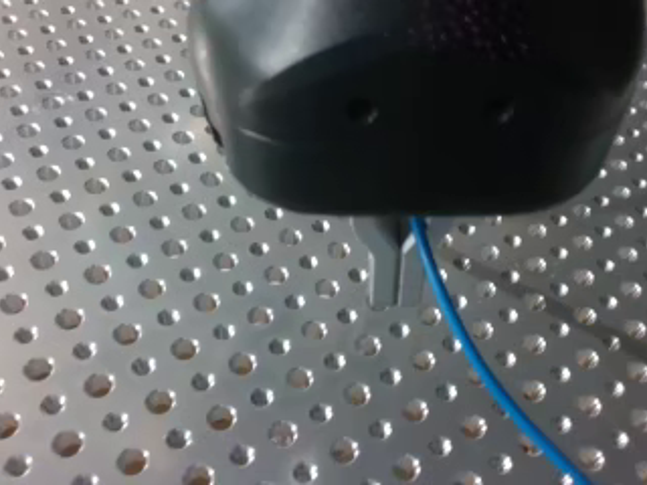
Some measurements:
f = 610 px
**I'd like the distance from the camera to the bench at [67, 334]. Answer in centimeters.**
20.9

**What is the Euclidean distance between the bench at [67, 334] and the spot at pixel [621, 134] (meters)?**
0.277

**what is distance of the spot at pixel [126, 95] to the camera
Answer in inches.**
11.4

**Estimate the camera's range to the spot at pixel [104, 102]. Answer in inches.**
11.2

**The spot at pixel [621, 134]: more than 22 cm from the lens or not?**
yep

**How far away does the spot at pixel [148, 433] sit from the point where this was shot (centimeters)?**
19.0

